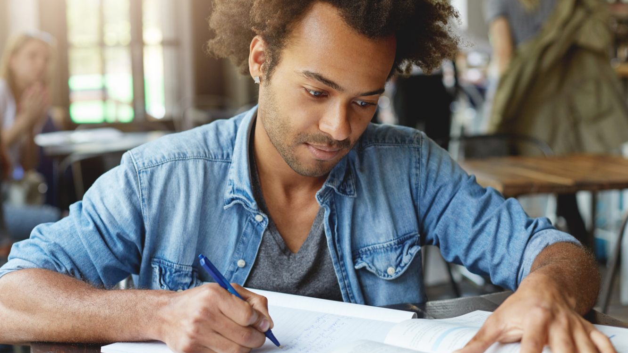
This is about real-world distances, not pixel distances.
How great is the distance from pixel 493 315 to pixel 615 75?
2.89 metres

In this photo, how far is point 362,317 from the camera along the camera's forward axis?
965 millimetres

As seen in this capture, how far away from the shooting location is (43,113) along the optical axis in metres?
3.54

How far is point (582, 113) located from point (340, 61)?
2.64m

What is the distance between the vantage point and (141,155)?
1.16 m

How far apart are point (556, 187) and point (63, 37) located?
16.9 ft

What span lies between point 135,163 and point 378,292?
1.76 ft

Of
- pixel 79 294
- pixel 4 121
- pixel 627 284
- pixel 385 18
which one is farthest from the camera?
pixel 4 121

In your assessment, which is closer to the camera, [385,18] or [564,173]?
[385,18]

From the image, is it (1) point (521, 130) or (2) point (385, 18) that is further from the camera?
(1) point (521, 130)

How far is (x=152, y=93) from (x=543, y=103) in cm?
442

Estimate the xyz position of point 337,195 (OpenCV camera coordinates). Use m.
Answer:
(0.05, 0.04, 1.26)

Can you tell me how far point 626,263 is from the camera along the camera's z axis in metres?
3.00

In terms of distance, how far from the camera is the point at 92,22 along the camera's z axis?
239 inches

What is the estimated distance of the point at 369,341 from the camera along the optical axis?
82 centimetres

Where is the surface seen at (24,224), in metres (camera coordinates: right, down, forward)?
(-1.26, 0.21, 2.67)

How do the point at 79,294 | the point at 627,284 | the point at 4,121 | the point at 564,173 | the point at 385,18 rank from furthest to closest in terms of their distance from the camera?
the point at 4,121
the point at 627,284
the point at 564,173
the point at 385,18
the point at 79,294

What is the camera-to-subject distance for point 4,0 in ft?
18.3

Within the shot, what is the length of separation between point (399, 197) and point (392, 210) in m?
0.03

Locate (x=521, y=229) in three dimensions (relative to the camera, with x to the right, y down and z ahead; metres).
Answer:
(0.40, 0.10, 1.20)

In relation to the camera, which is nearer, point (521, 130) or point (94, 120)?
point (521, 130)

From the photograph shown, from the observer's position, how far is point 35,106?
341 centimetres

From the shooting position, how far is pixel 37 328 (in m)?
0.90
